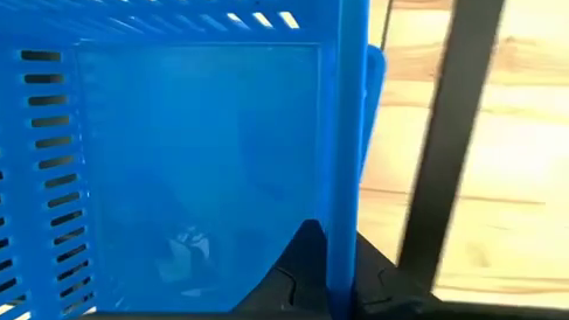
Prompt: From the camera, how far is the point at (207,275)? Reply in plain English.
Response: Looking through the camera, the point at (207,275) is about 20.2 cm away.

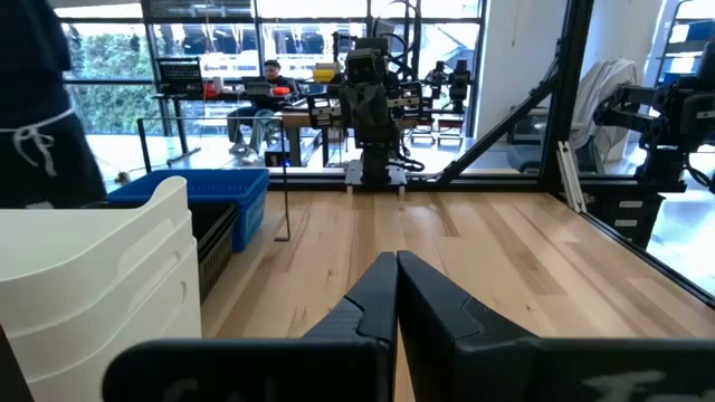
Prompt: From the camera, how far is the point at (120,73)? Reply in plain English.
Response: Looking through the camera, the point at (120,73) is about 375.3 cm away.

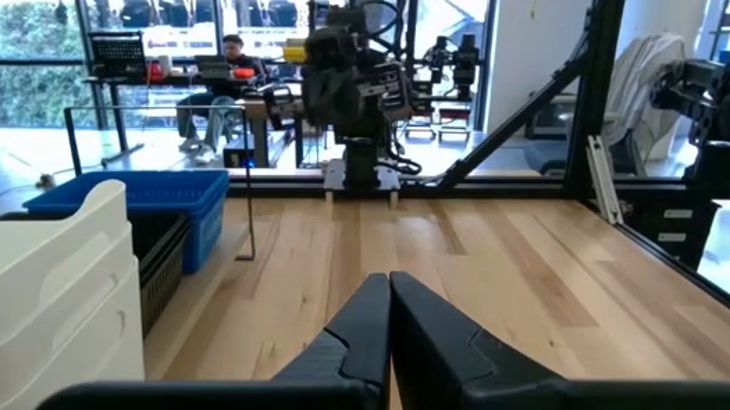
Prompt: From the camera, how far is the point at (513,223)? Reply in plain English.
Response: Looking through the camera, the point at (513,223) is about 68.8 cm away.

